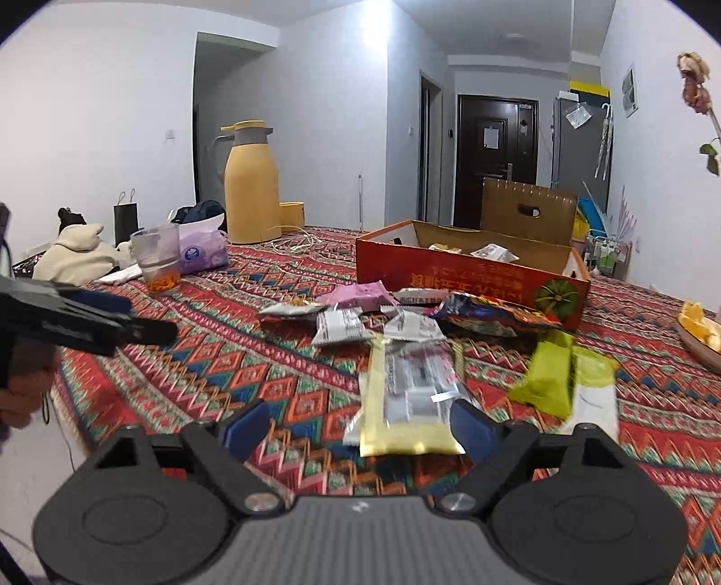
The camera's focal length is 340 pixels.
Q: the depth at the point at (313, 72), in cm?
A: 256.5 centimetres
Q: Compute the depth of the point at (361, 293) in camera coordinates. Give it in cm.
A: 40.9 centimetres
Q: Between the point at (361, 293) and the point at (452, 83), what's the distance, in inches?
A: 191.6 inches
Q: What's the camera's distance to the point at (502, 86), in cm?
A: 346.2 centimetres
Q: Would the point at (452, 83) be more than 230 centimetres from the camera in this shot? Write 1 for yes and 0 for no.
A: 1
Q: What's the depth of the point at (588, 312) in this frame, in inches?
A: 16.5 inches
